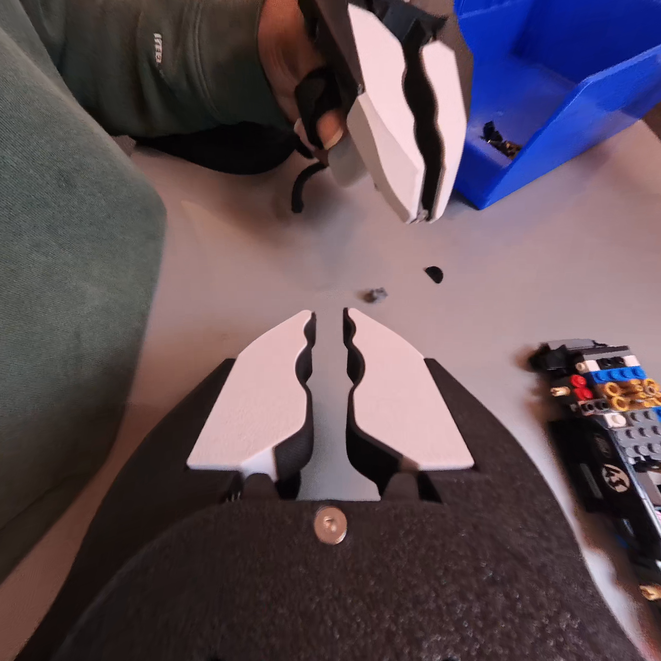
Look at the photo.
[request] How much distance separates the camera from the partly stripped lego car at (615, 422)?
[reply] 6.1 inches.
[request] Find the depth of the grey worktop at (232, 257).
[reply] 8.7 inches.
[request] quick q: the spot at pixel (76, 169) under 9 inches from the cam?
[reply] Yes.
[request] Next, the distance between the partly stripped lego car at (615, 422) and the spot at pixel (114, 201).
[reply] 12.8 inches.
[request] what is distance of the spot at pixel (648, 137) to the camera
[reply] 12.1 inches.
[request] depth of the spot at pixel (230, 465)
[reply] 2.5 inches.
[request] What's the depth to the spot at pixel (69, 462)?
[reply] 5.5 inches.
